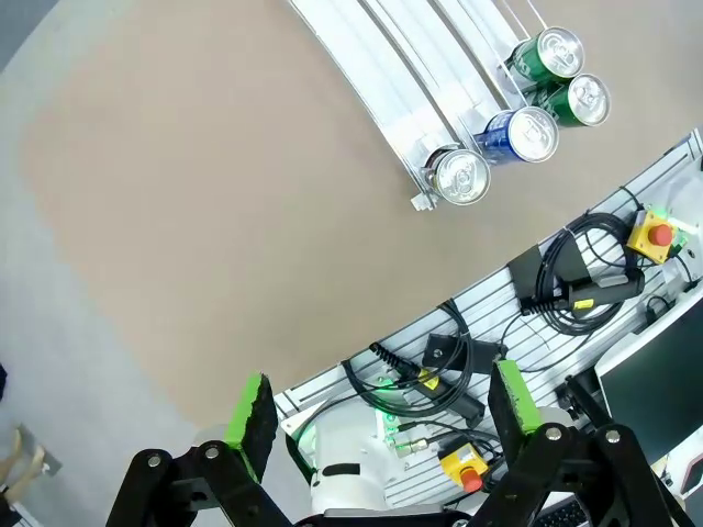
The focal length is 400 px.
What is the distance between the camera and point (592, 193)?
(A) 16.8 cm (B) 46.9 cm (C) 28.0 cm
(B) 46.9 cm
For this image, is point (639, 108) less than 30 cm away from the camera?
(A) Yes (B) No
(B) No
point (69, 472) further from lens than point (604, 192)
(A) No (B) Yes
(B) Yes
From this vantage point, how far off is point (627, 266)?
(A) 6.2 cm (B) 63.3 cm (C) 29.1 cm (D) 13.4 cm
(B) 63.3 cm
